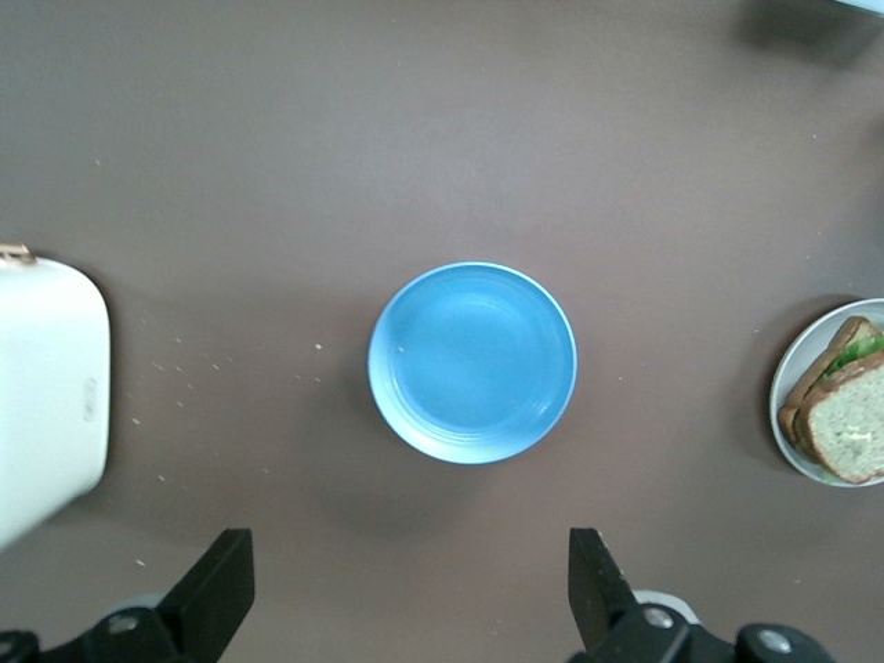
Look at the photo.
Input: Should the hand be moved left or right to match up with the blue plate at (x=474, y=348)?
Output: Confirmed: right.
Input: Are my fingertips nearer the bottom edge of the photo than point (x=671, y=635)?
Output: No.
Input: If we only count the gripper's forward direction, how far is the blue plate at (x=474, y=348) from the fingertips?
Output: 0.366 meters or so.
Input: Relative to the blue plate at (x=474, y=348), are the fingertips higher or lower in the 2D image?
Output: In the 2D image, the fingertips appear lower than the blue plate at (x=474, y=348).
